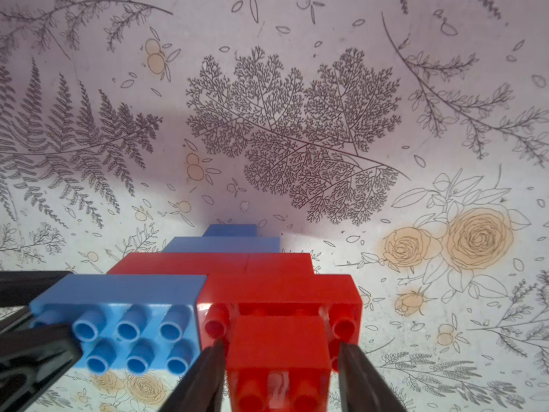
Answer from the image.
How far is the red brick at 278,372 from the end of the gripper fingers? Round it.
2cm
